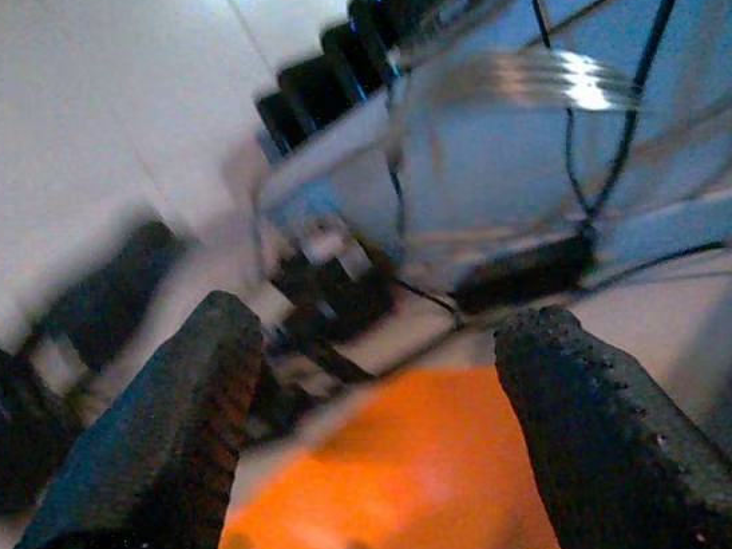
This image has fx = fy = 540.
### Find the distance between point (218, 198) and the camera. Give it in centimetres. Reply in plain English.
Estimated at 81.2cm.

### Quick check: how far is point (465, 264) from point (218, 198)? Give it in centimetres. Reply in plain English.
About 41.8cm.

### Report the depth value at point (327, 265). Give it in centimetres. Reply in plain English.
Estimated at 64.4cm.

### Please determine how far apart point (154, 154) and point (569, 284) are. Give it in centimetres. Reply in plain English.
Close to 61.3cm.

### Can you estimate how far point (327, 265) is from point (497, 296)? Give it in centimetres. Reply in plain English.
approx 22.3cm

### What's the depth to point (410, 272)? Give it in centimetres. Reply in plain English.
I'd say 66.2cm.

### What's the extra depth of point (154, 154) beyond point (497, 296)? Give it in centimetres. Reply in plain English.
Just about 27.3cm.

### Less than 42cm between the lens and point (465, 264)?
No.

